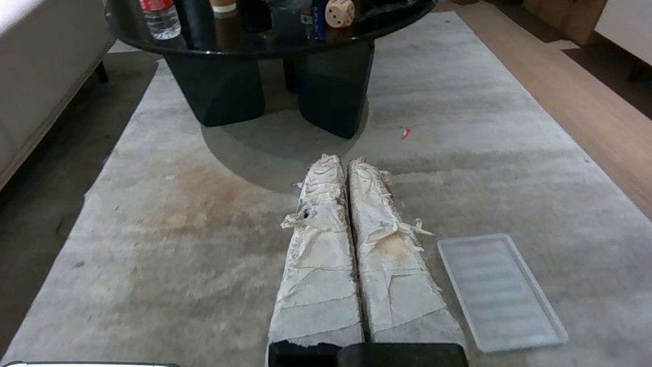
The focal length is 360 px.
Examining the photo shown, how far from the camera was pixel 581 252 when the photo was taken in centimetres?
88.3

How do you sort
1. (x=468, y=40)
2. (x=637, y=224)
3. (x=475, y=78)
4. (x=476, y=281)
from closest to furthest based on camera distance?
(x=476, y=281), (x=637, y=224), (x=475, y=78), (x=468, y=40)

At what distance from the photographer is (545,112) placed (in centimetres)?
131.5

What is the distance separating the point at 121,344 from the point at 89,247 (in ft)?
1.030

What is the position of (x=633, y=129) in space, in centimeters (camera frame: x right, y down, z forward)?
(102.0, -17.8, 123.8)

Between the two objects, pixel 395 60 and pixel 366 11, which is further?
pixel 395 60

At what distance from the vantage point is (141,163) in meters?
1.166

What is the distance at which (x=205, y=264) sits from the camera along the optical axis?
0.879 metres

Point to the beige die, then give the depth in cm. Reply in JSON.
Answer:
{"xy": [340, 11], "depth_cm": 77.7}

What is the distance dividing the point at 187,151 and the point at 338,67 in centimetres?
56.9

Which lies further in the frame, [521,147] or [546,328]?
[521,147]

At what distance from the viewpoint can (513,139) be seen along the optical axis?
1.205m

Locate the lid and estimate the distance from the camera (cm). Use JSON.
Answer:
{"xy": [501, 292], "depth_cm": 80.9}

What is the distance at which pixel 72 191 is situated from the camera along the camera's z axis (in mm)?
1076

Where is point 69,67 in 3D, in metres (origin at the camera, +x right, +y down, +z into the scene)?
(-0.865, -0.390, 1.191)

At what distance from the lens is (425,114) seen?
1.321m

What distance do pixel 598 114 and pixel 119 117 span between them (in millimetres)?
1755

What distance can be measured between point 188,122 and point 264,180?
456 mm

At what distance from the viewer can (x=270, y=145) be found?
1215 millimetres
